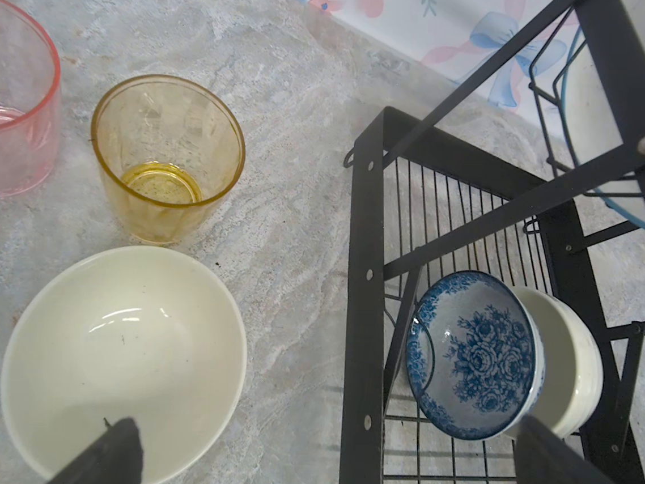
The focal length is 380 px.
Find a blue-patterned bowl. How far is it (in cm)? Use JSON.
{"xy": [475, 355], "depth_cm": 32.2}
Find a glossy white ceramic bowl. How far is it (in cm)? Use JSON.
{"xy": [569, 398], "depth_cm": 26.9}
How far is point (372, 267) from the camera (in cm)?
29.6
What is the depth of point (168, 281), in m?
0.244
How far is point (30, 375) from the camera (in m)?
0.196
